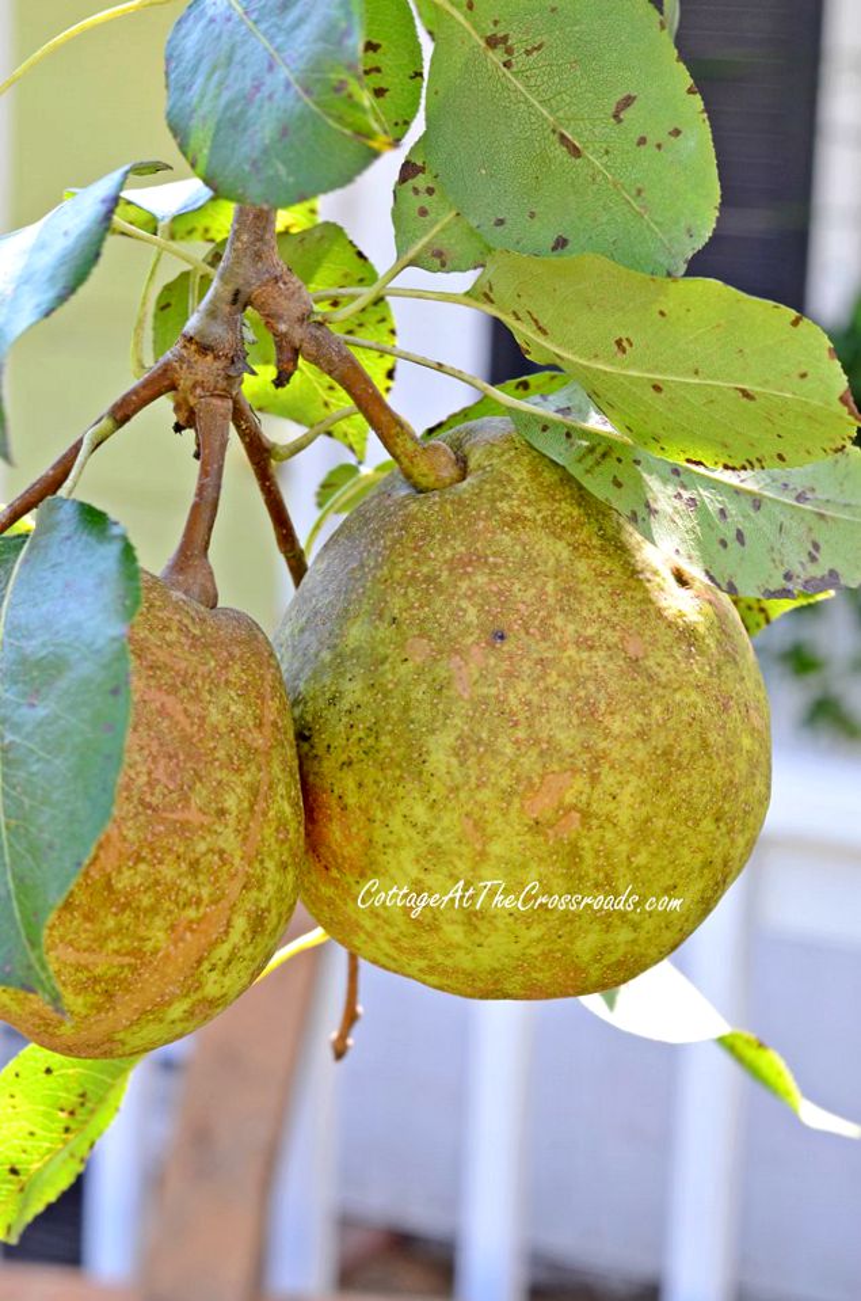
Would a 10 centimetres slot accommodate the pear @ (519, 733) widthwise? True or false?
True.
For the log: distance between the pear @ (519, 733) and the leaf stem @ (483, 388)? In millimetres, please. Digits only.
52
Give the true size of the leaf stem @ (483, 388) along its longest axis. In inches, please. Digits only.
1.8
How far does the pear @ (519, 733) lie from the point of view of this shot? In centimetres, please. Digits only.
36.6
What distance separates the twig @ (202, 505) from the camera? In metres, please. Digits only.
0.367
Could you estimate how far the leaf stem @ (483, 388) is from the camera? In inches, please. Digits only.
14.7
